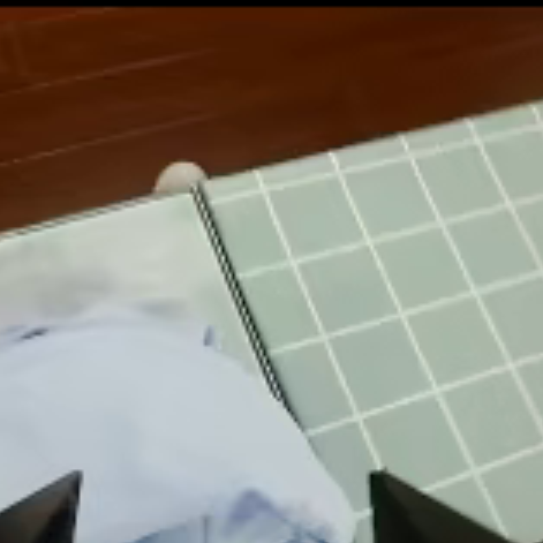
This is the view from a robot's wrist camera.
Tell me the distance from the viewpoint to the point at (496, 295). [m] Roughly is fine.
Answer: That's 0.49 meters.
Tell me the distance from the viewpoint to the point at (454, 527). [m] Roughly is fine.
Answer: That's 0.16 meters.
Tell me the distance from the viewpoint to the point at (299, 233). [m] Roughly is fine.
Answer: That's 0.48 meters.
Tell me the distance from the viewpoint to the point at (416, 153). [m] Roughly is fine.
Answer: That's 0.53 meters.
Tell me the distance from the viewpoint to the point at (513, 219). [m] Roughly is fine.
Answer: That's 0.52 meters.
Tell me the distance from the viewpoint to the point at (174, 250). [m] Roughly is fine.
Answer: That's 0.46 meters.
